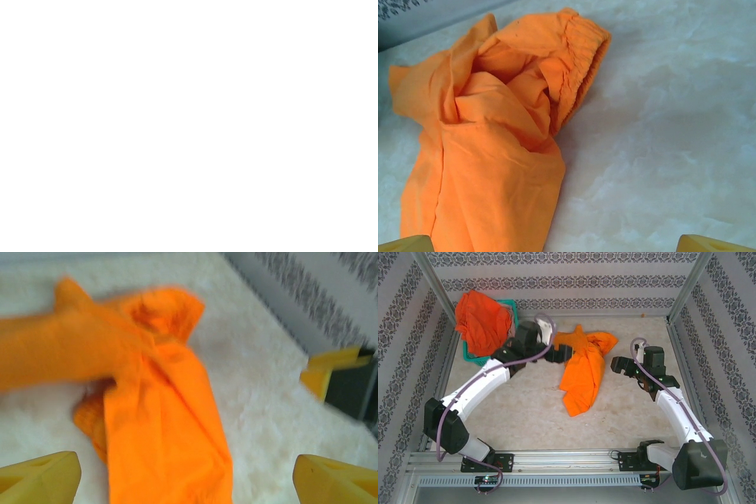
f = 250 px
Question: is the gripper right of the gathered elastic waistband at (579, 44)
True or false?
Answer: false

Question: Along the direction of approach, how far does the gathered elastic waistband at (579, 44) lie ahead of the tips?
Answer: approximately 184 millimeters

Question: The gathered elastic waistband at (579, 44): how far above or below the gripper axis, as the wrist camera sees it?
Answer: up by 64 millimeters

